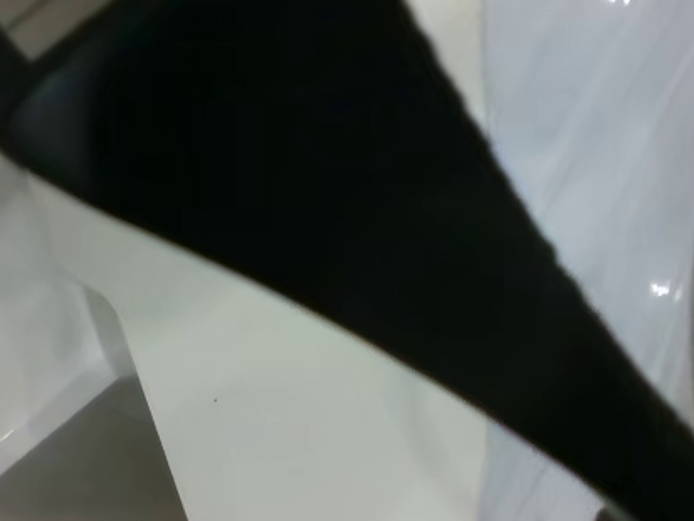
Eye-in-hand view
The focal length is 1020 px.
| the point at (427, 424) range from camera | 36 cm |
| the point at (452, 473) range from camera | 35 cm |
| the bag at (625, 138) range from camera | 35 cm |
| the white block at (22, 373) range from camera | 100 cm |
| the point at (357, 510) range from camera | 36 cm |
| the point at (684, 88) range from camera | 35 cm |
